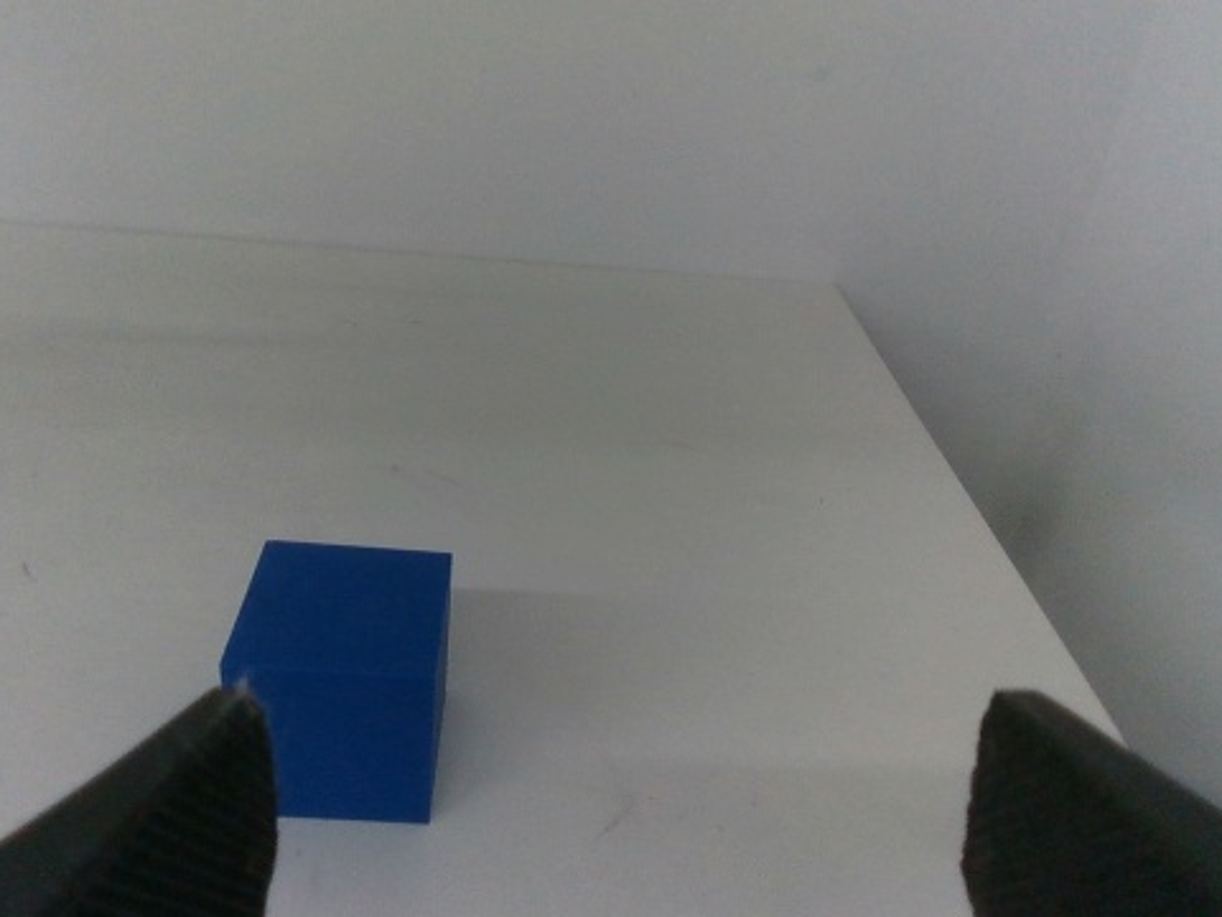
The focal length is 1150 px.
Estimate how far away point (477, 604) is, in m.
0.378
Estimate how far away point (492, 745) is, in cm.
32.3
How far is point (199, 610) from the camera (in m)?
0.362
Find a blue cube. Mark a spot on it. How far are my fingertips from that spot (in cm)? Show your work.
Where the fingertips would meet: at (622, 775), depth ~ 11.9 cm
Blue cube: at (344, 676), depth ~ 26.7 cm
Ahead = object depth - fingertip depth = 26.7 - 11.9 = 14.8 cm
Right of the fingertips ~ -5.5 cm
Down from the fingertips ~ 1.7 cm
Distance = sqrt(ahead**2 + right**2 + down**2) = sqrt(14.8**2 + (-5.5)**2 + 1.7**2) = 15.9 cm
